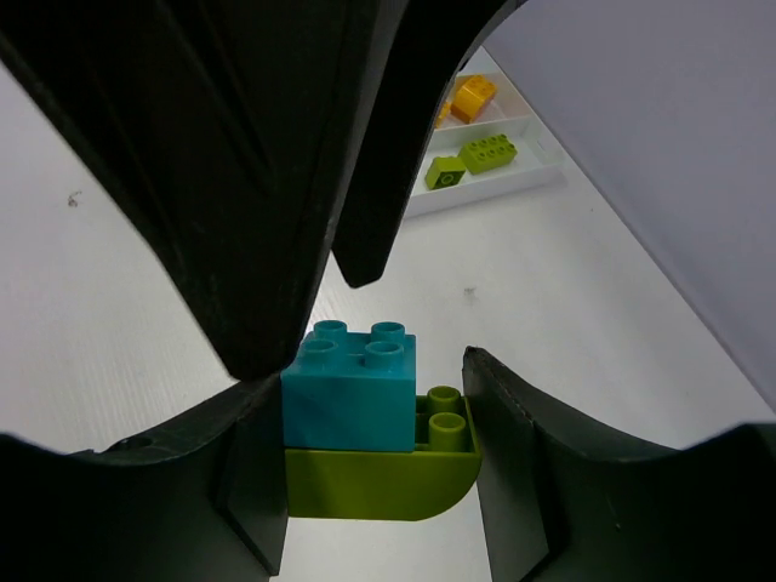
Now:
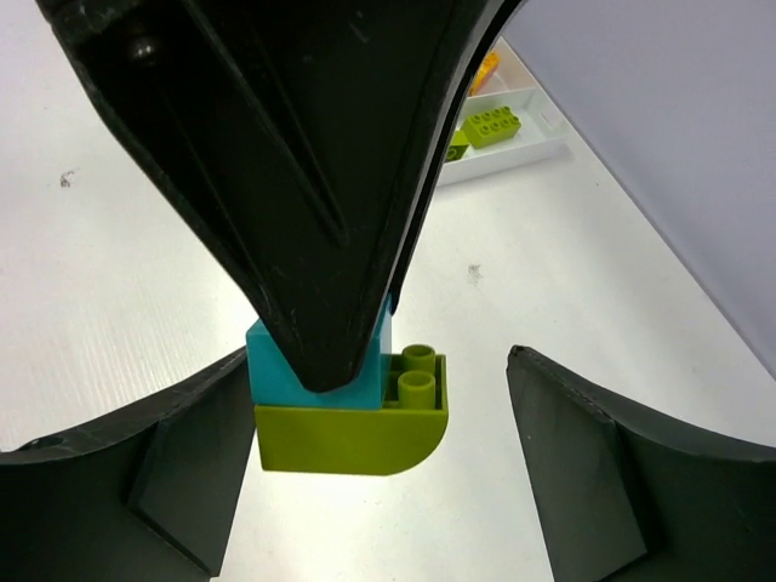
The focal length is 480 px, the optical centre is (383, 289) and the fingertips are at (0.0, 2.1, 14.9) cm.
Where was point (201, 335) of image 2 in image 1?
[198, 351]
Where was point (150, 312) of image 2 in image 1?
[148, 329]
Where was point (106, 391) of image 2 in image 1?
[104, 406]
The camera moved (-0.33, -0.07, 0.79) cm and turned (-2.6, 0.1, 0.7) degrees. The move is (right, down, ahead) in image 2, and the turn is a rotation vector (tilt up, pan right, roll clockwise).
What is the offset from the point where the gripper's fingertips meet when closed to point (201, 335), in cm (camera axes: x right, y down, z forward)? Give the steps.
In image 1: (198, 351)
Lens distortion: small
With the camera's turn undone = (198, 351) rotated by (2.6, -0.1, -0.7) degrees = (199, 331)
Disparity in y = 331 − 335 = -4 px, too small to triangulate
Estimated depth ≈ 35.3 cm
Right of the camera = (x − centre x) × depth ÷ focal length = (201 − 383) × 35.3 ÷ 480 = -13.4 cm
Down from the camera = (y − centre y) × depth ÷ focal length = (335 − 289) × 35.3 ÷ 480 = 3.4 cm
Offset = (right, down, depth) − fingertips = (-13.4, 3.4, 35.3) − (0.0, 2.1, 14.9) = (-13.4, 1.3, 20.4) cm
Would closing now pinch that exact spot? no
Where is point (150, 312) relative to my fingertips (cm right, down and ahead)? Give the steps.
In image 1: (148, 329)
Lens distortion: small
With the camera's turn undone = (148, 329) rotated by (2.6, -0.1, -0.7) degrees = (148, 310)
Disparity in x = 148 − 150 = -2 px, too small to triangulate
Estimated depth ≈ 35.1 cm
Right of the camera ≈ -17.2 cm
Down from the camera ≈ 1.7 cm
Offset = (right, down, depth) − fingertips = (-17.2, 1.7, 35.1) − (0.0, 2.1, 14.9) = (-17.2, -0.4, 20.2) cm
Would closing now pinch that exact spot? no
